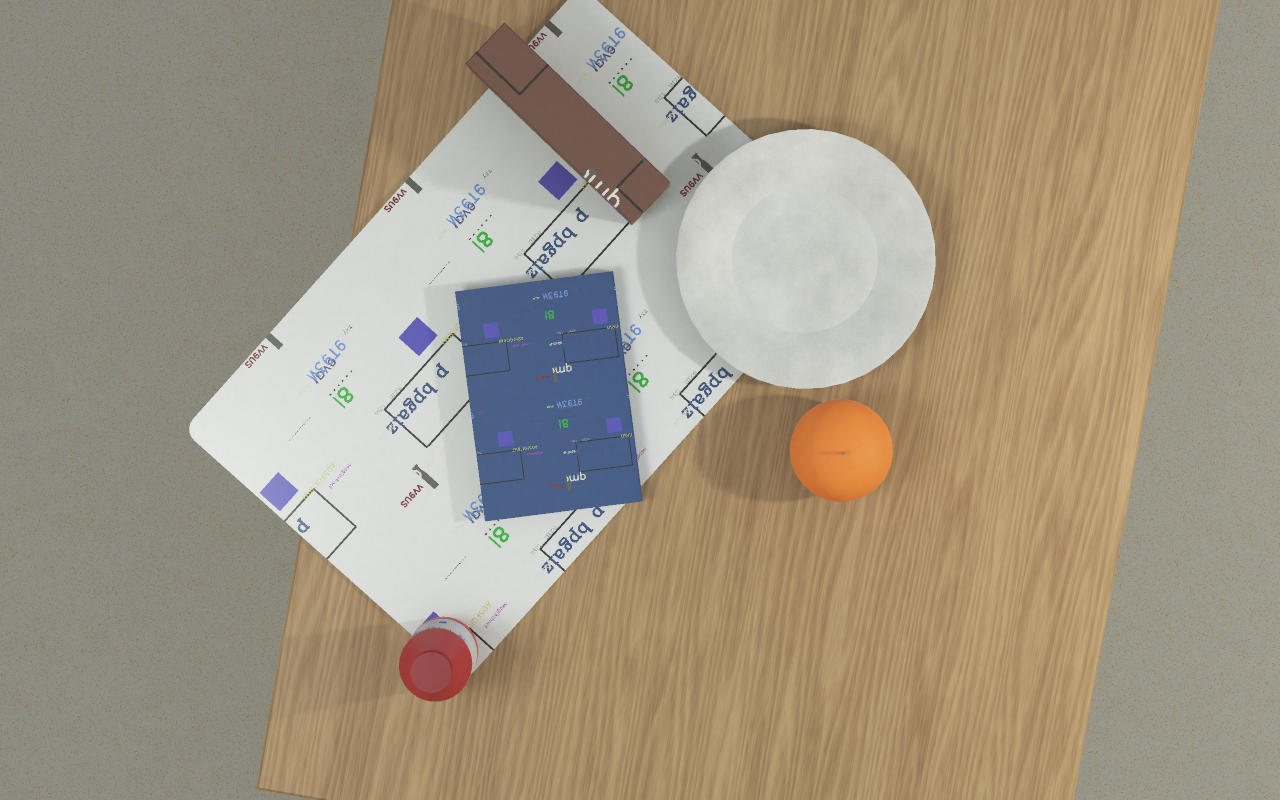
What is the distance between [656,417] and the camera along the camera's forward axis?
2.188 m

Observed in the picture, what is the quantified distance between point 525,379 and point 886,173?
31.8 cm

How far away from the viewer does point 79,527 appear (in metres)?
2.837

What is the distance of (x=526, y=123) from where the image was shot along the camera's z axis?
2.144 m

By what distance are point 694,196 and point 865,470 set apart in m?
0.247

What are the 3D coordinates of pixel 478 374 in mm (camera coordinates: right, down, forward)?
(-124, -20, 2172)

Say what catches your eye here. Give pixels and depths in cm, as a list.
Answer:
- box (568, 123): 208.8 cm
- bottle (438, 659): 207.1 cm

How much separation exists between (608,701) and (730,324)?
30.9 centimetres

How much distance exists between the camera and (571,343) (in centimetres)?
217.1

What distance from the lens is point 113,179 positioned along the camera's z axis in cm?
282.4

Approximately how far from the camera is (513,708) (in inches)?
86.61

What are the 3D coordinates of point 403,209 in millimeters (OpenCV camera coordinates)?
(-183, -147, 2183)

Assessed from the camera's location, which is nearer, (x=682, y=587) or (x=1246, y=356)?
(x=682, y=587)

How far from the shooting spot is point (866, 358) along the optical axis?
216.7 cm

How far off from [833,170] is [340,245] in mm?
794

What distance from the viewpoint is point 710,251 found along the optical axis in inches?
85.52
